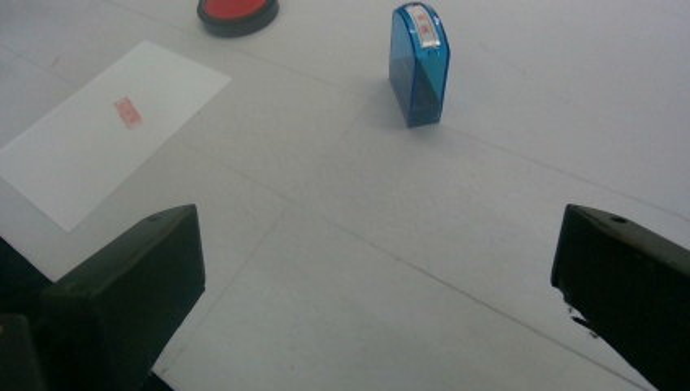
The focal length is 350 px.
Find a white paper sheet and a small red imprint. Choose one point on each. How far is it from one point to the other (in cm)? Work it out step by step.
White paper sheet: at (70, 158), depth ≈ 24.2 cm
Small red imprint: at (127, 111), depth ≈ 26.0 cm
Difference in the image plane ≈ 4.7 cm
Depth difference = 26.0 − 24.2 = 1.8 cm
Straight-line distance = √(difference in the image plane² + depth difference²) = √(4.7² + 1.8²) = 5.0 cm
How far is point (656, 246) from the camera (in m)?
0.067
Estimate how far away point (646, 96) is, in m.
0.220
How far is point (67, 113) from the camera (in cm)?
26.6
